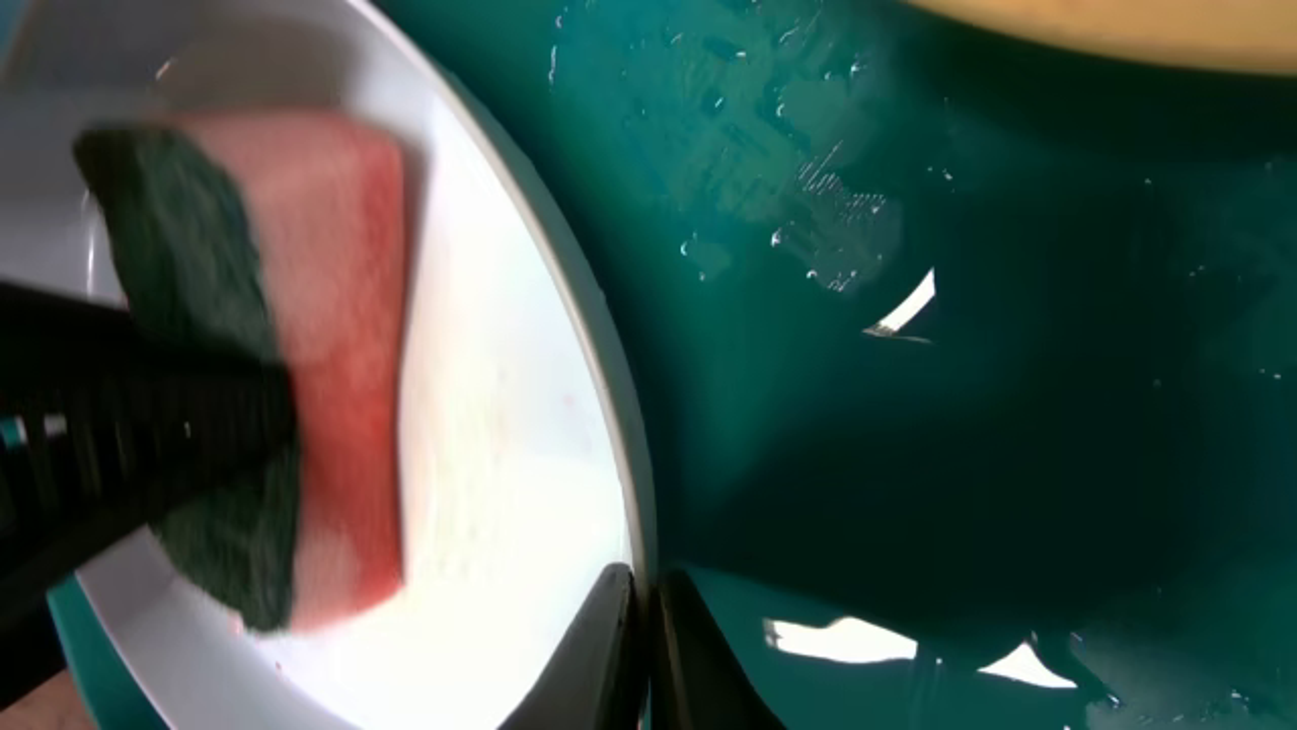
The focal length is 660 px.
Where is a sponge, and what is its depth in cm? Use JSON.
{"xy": [250, 199], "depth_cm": 9.7}
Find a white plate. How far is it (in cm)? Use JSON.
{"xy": [523, 455], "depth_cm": 11.4}
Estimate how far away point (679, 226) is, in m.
0.10
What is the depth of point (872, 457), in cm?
9.0
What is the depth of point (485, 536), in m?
0.12
